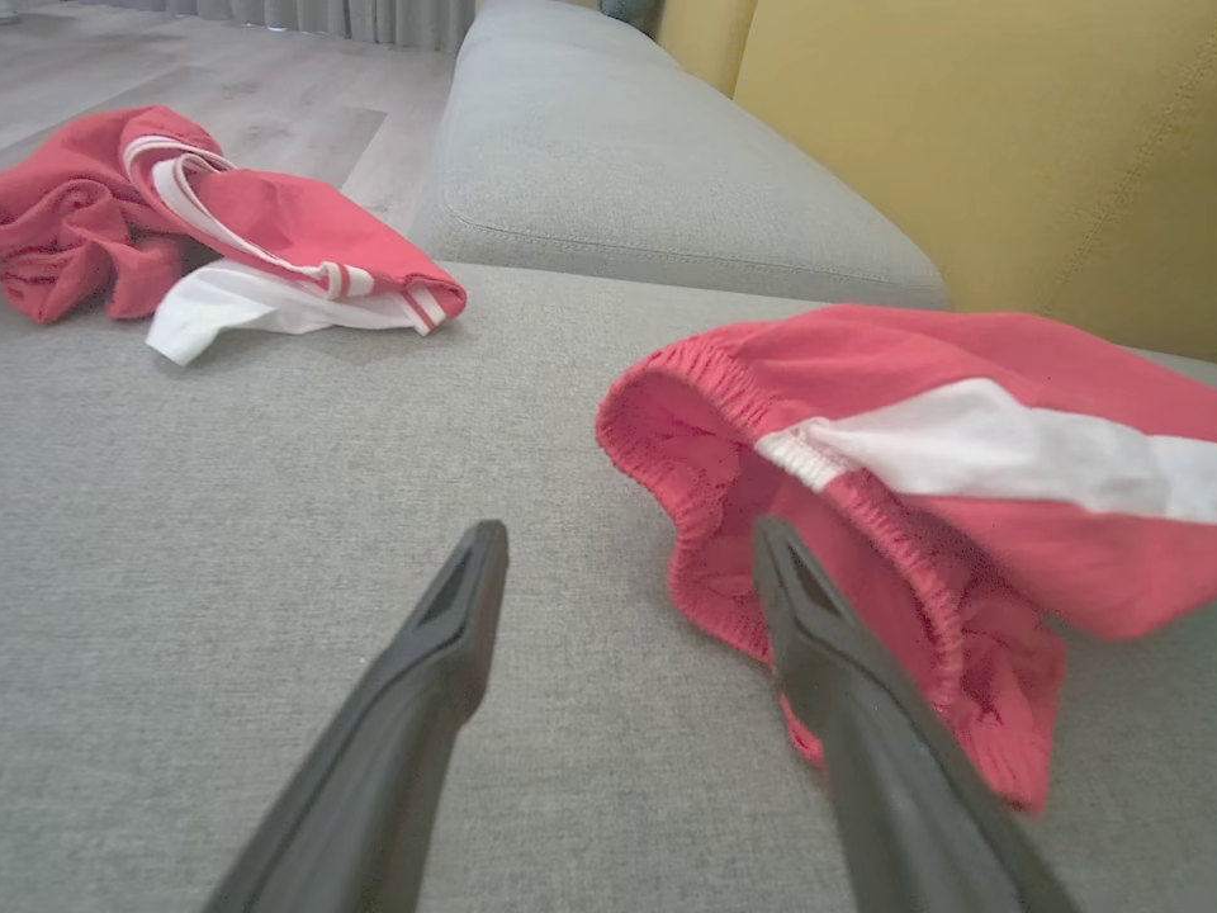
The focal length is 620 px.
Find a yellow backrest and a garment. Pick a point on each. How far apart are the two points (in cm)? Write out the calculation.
Yellow backrest: pixel (1118, 154), depth ≈ 54.0 cm
Garment: pixel (1017, 479), depth ≈ 14.4 cm
Difference in the image plane ≈ 46.3 cm
Depth difference = 54.0 - 14.4 = 39.6 cm
Total distance = √(difference in the image plane² + depth difference²) = √(46.3² + 39.6²) = 60.9 cm
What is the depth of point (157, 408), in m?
0.223
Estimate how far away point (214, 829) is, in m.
0.132
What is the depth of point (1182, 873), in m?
0.162
